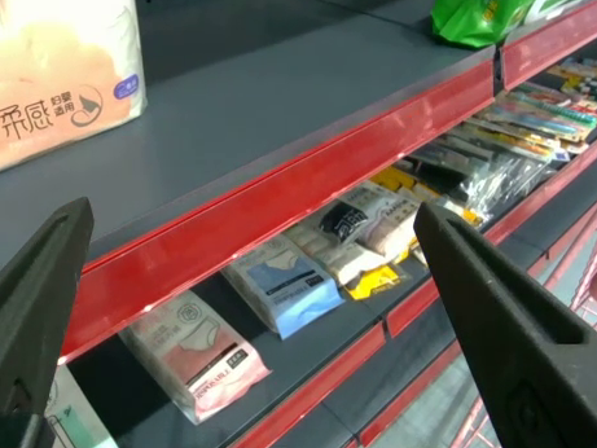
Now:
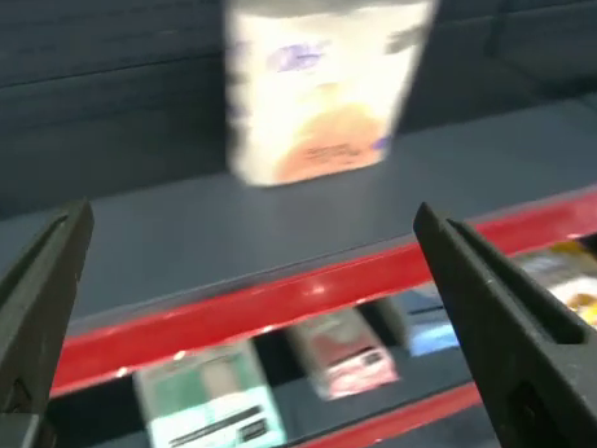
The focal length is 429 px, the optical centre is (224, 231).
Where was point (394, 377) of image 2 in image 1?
[266, 371]
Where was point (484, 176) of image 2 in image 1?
[275, 109]
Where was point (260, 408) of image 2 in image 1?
out of view
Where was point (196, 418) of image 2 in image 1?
out of view
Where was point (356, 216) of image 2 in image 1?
[102, 196]
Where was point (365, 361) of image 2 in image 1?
[232, 363]
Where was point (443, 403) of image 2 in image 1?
[324, 380]
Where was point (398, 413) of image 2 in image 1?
[279, 410]
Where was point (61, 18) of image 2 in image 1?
out of view
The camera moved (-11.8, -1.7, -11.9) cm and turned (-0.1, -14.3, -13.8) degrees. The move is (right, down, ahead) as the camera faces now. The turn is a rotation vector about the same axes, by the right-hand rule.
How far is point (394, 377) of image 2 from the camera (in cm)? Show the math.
Match in image 1: (266, 371)
Lens distortion: small
Corrected for the turn = (266, 371) rotated by (0.1, 14.3, 13.8) degrees = (341, 396)
Parallax in x = 341 - 394 = -53 px
Pixels from centre = 341 - 224 = 117 px
Depth = (focal length × move right - pixels from centre × move ahead) / parallax = (429 × (-11.8) - 117 × (-11.9)) / (-53) = (-5062.2 - (-1392.3)) / (-53) = -3669.9 / (-53) = 69.2 cm
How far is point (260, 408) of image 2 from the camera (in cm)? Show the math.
Match in image 1: out of view, so can't triangulate
Depth ≈ 63.5 cm
